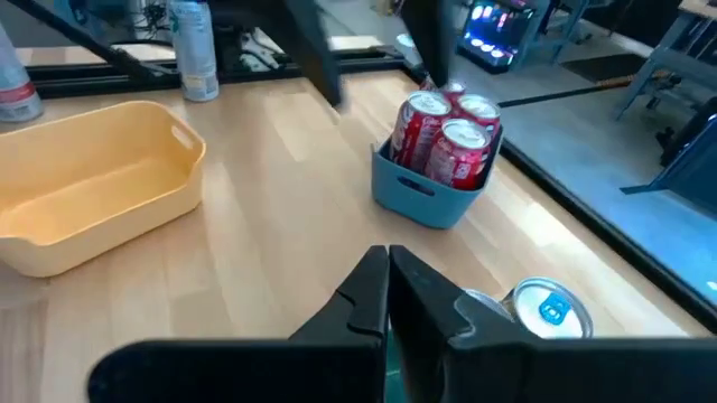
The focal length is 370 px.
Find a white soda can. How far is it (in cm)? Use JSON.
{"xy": [203, 83], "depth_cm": 58.7}
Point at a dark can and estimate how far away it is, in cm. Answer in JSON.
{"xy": [454, 166], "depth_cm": 39.7}
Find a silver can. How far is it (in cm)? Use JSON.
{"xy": [543, 307], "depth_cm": 23.5}
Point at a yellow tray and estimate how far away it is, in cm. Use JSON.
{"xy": [101, 168], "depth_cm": 44.0}
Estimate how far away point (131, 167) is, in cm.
46.4
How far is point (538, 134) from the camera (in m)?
2.454
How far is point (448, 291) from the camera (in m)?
0.076
